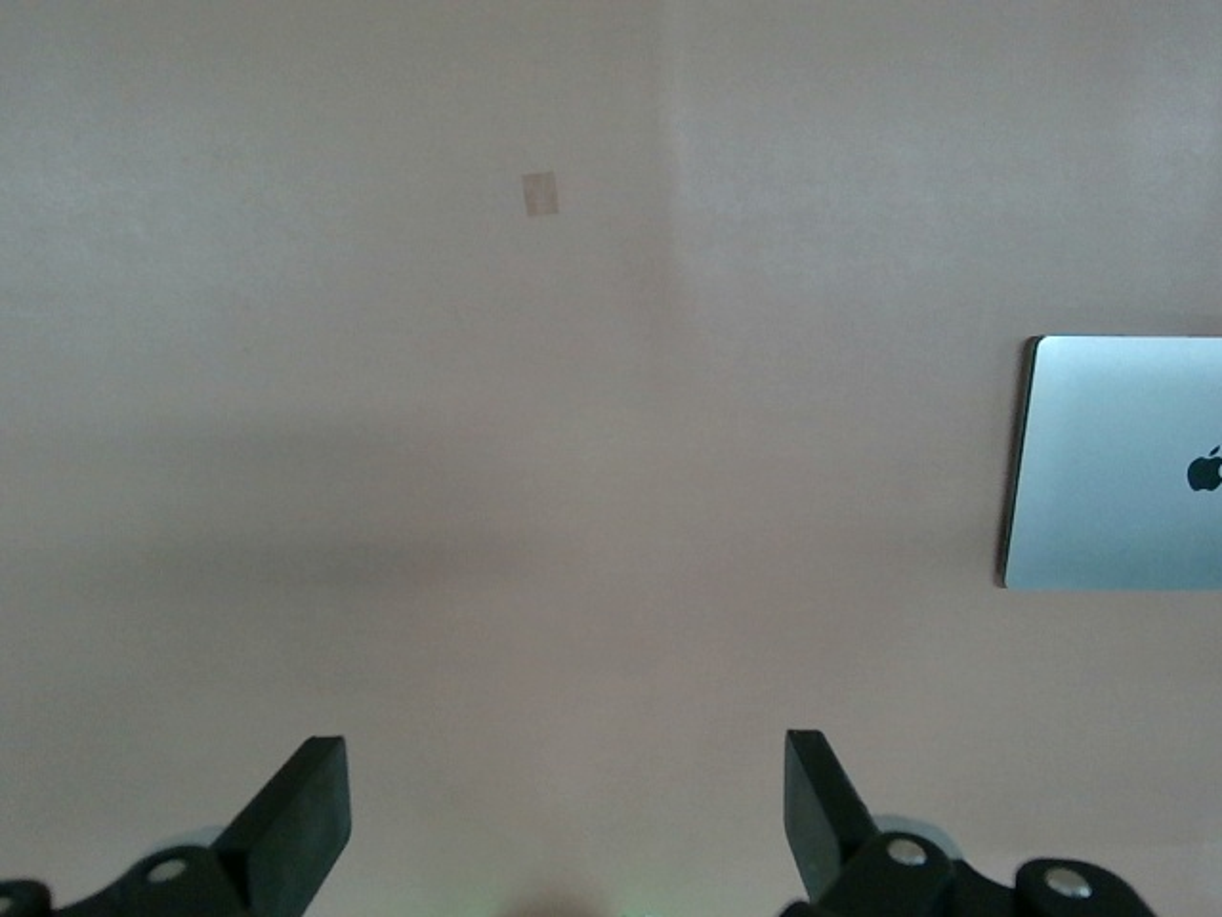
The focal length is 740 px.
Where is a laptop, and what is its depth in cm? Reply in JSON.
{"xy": [1117, 457], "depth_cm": 59.0}
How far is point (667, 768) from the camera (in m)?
0.650
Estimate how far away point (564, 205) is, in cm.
54.1
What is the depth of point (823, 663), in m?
0.631
